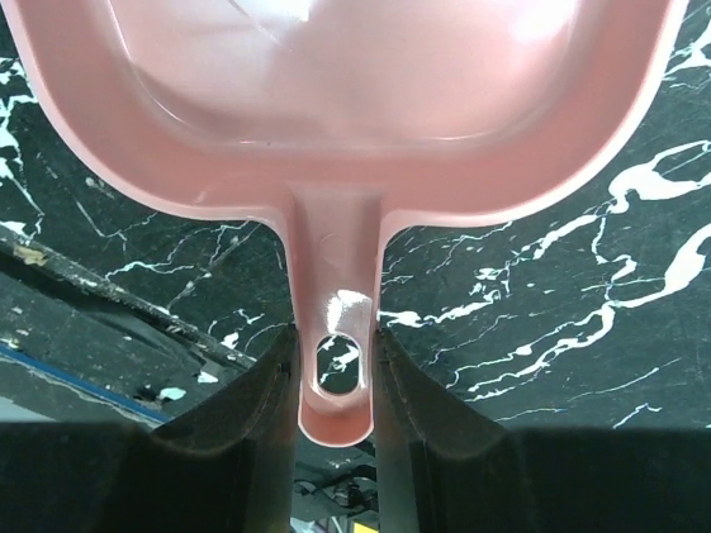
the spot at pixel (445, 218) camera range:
12.6 centimeters
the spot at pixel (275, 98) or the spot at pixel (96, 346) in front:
the spot at pixel (275, 98)
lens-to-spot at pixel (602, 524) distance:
3.0 centimeters
